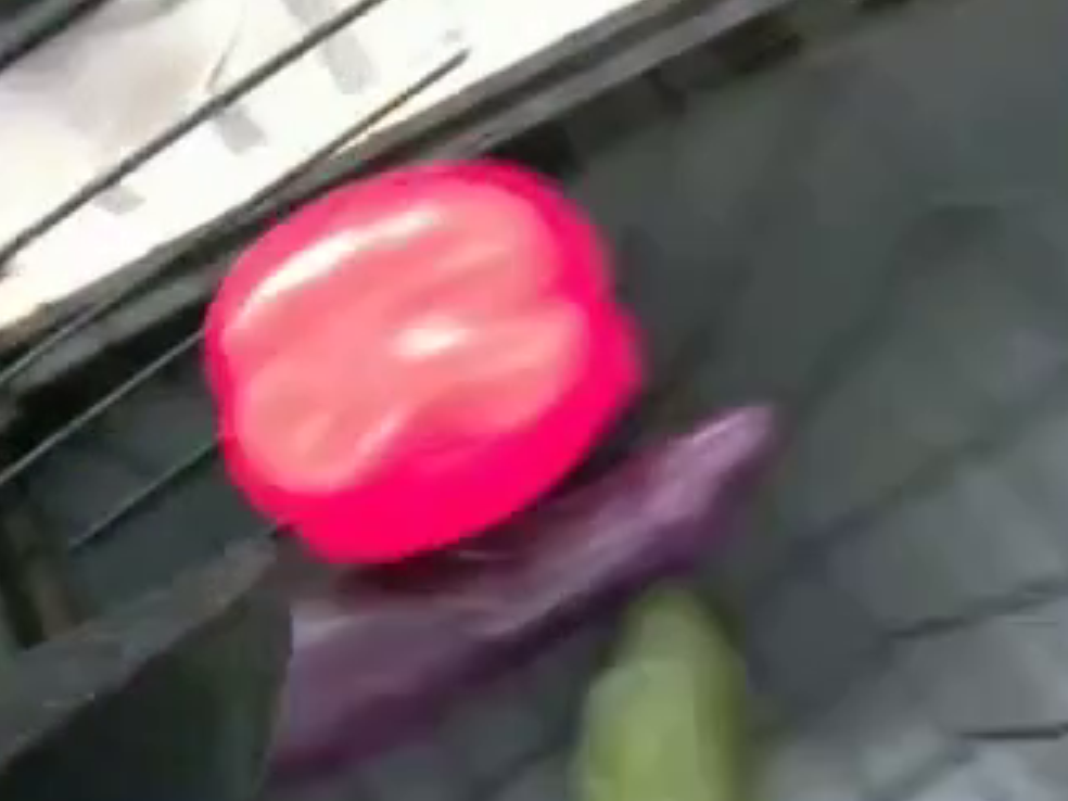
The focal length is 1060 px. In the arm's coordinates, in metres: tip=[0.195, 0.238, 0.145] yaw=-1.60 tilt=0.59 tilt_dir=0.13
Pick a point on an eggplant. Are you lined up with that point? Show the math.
Eggplant: pixel (529, 574)
Spot straight below the gripper: (710, 624)
Error right in the picture ≈ -0.039 m
Error up in the picture ≈ 0.011 m
Picture right, in the arm's axes = (cos(yaw), sin(yaw)) = (cos(-1.60), sin(-1.60)) = (-0.029, -1.000)
Picture up, in the arm's axes = (-sin(yaw), cos(yaw)) = (1.000, -0.029)
Move = error right × picture right + error up × picture up = -0.039 × (-0.029, -1.000) + 0.011 × (1.000, -0.029) = (0.012, 0.039) m
Goal = tip + move = (0.195, 0.238) + (0.012, 0.039) = (0.207, 0.277) m
Distance to move = √(0.012² + 0.039²) = 0.041 m
Lined up (within 0.02 m)? 0.041 ≥ 0.02, so no
